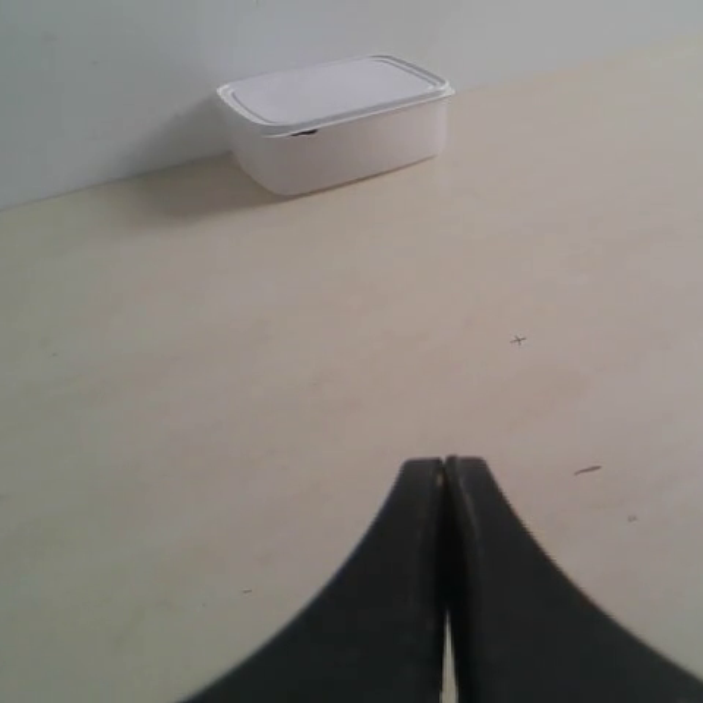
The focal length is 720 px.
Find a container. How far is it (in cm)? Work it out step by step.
Position in the image: (339, 123)
Edges: (231, 144), (447, 105)
Size in the image = √((447 − 231)² + (144 − 105)²) = 219 px
Actual size ≈ 19.0 cm
Depth = focal length × actual size ÷ size in the image = 720 × 19.0 ÷ 219 = 62.5 cm
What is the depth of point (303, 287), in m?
0.488
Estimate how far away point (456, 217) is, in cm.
56.5
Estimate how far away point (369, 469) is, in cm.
35.5
